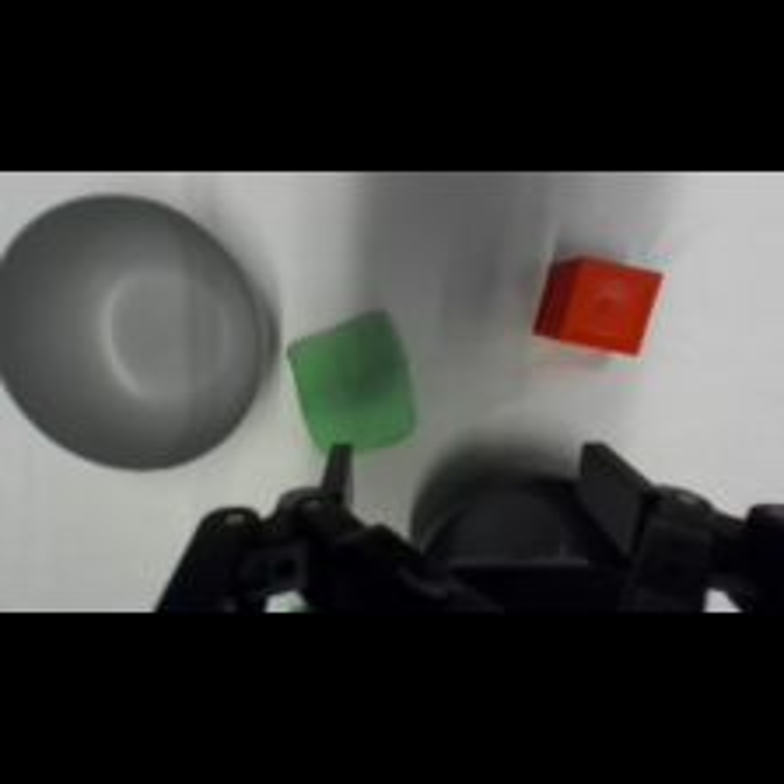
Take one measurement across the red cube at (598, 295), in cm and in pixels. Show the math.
Actual span ≈ 5.3 cm
Endpoints: (587, 344), (607, 263)
Apparent span = √((607 - 587)² + (344 - 263)²) = 83 px
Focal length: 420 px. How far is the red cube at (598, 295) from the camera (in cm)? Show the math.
Distance from the camera = focal length · actual span / apparent span = 420 · 5.3 / 83 = 26.8 cm
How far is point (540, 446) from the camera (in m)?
0.349
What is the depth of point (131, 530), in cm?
35.6
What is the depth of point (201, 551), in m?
0.091
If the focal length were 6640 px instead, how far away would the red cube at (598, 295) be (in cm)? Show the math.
Distance from the camera = focal length · actual span / apparent span = 6640 · 5.3 / 83 = 424.0 cm
